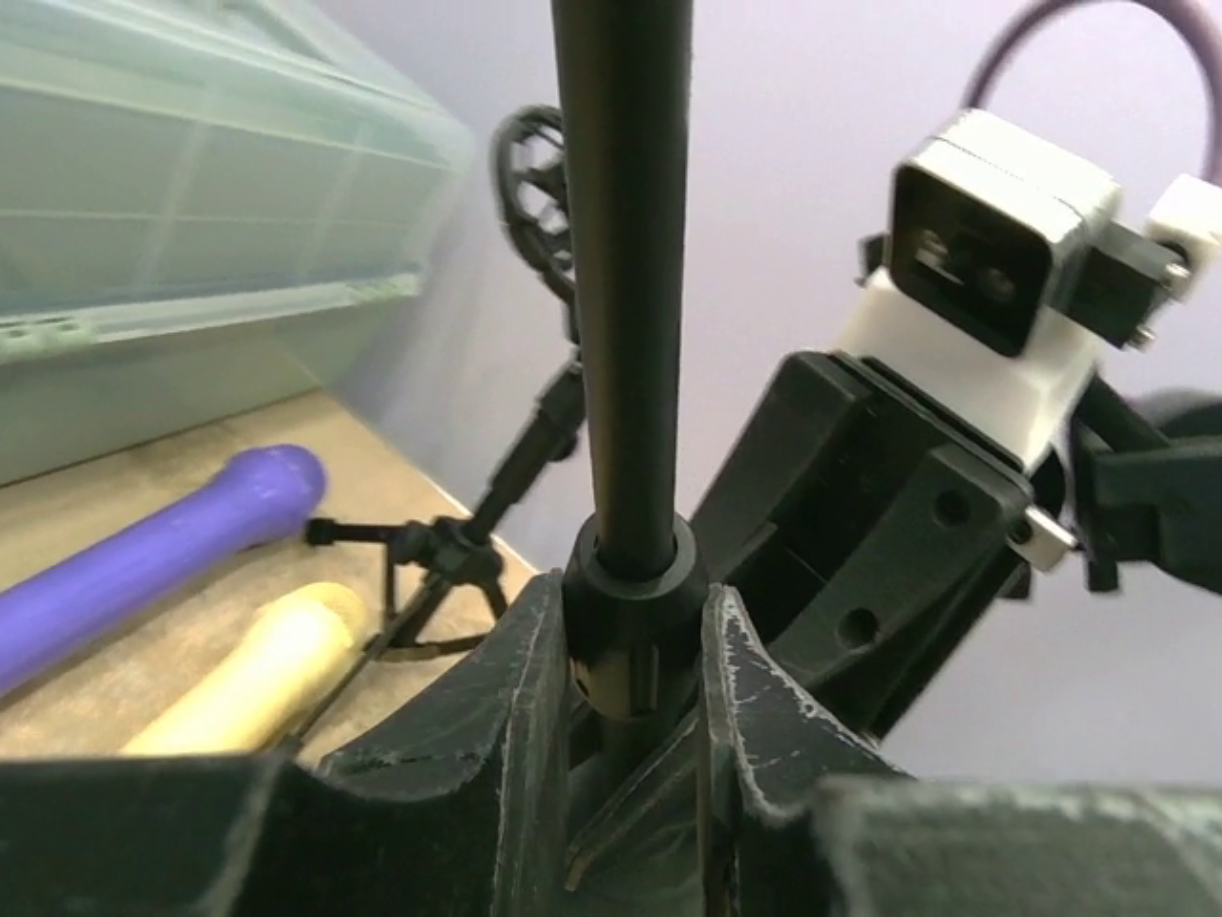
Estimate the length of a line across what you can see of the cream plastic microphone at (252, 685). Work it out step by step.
True size ≈ 3.6 cm
Endpoints: (225, 659), (289, 722)
Apparent size = √((289 − 225)² + (722 − 659)²) = 90 px
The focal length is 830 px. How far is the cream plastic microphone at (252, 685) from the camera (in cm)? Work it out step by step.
Distance from the camera = focal length × true size ÷ apparent size = 830 × 3.6 ÷ 90 = 33.2 cm
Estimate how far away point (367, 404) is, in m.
0.660
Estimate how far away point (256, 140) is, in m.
0.347
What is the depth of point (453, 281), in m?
0.627
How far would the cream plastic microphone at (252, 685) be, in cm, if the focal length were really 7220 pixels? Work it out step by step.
Distance from the camera = focal length × true size ÷ apparent size = 7220 × 3.6 ÷ 90 = 288.8 cm
